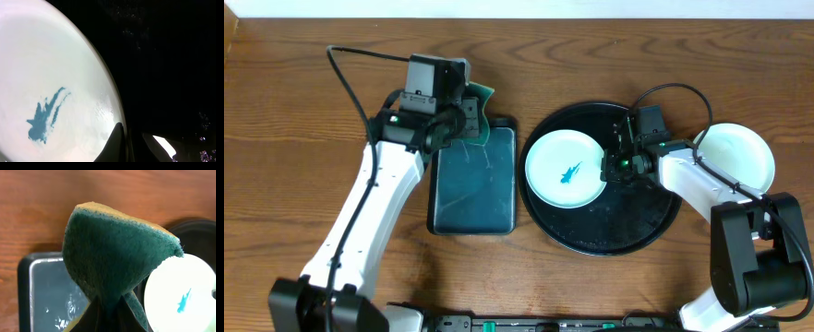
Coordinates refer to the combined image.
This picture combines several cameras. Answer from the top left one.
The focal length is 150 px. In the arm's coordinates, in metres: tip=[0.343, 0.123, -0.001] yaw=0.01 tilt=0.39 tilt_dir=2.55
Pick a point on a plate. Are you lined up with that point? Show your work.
Plate: at (38, 77)
Going straight down, the gripper lands at: (125, 127)
Gap right in the image ≈ -0.072 m
Gap up in the image ≈ 0.032 m
Image right, in the arm's axes = (cos(yaw), sin(yaw)) = (cos(0.01), sin(0.01)) = (1.000, 0.010)
Image up, in the arm's axes = (-sin(yaw), cos(yaw)) = (-0.010, 1.000)
Move = gap right * image right + gap up * image up = -0.072 * (1.000, 0.010) + 0.032 * (-0.010, 1.000) = (-0.072, 0.031) m
New position = tip + move = (0.343, 0.123) + (-0.072, 0.031) = (0.271, 0.154) m
Distance to move = sqrt((-0.072)^2 + 0.031^2) = 0.078 m
Lined up (within 0.02 m)? 0.078 >= 0.02, so no
